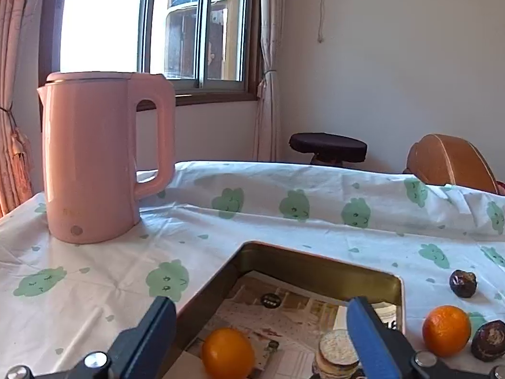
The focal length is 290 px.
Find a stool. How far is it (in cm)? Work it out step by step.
Position in the image: (331, 148)
Endpoints: (290, 145), (366, 152)
Size in the image = sqrt((366 - 290)^2 + (152 - 145)^2) = 76 px
Real size ≈ 56.0 cm
Depth = focal length * real size / size in the image = 290 * 56.0 / 76 = 213.7 cm
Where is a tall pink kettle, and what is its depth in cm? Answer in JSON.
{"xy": [94, 194], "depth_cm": 31.8}
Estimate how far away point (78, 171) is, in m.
0.30
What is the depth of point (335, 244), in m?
0.36
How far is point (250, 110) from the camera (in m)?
2.22
